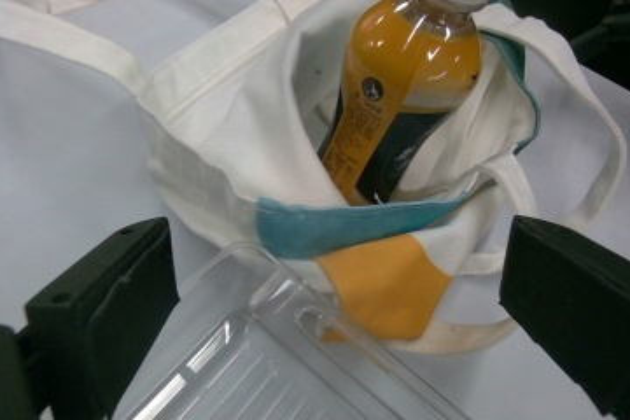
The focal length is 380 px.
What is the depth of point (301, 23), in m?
0.212
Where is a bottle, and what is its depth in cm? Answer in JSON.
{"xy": [413, 55], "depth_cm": 14.5}
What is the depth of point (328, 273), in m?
0.143
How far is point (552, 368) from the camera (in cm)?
22.4
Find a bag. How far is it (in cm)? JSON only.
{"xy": [235, 100], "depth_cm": 21.6}
